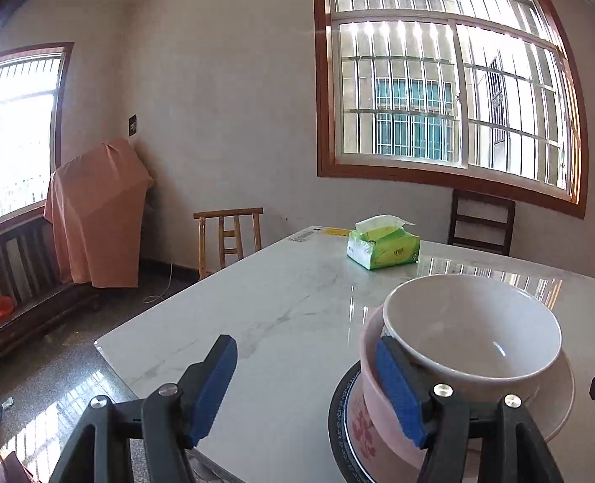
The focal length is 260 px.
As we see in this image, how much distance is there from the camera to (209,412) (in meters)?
0.068

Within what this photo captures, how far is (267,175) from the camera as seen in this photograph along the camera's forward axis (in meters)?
1.469

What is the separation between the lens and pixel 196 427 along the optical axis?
2.21 inches

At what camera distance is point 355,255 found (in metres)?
0.530

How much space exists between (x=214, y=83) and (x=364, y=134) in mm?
1059

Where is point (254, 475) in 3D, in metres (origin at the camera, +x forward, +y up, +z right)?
(0.128, -0.169, -0.034)

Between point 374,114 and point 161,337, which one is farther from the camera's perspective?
point 374,114

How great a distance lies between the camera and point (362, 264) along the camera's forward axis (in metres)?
0.505

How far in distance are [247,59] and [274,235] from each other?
1.172m

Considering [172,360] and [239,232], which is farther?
[239,232]

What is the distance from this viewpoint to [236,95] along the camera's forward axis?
1416 millimetres

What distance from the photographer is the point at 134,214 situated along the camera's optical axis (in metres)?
1.729

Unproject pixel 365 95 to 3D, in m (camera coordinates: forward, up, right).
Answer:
(1.310, 0.874, 0.392)

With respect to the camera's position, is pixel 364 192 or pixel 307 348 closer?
pixel 307 348

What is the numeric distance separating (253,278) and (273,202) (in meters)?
1.074

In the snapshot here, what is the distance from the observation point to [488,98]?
972 millimetres

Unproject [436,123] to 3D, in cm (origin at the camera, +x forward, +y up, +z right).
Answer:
(116.3, 67.5, 75.3)

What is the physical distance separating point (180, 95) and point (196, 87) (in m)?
0.184

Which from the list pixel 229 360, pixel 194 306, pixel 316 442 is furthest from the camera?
pixel 194 306

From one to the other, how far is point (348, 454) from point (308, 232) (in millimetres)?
664

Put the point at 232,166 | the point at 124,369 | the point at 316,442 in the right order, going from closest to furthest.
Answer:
the point at 316,442
the point at 124,369
the point at 232,166

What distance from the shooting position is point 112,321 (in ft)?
4.521

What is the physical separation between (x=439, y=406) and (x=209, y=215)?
4.895 feet
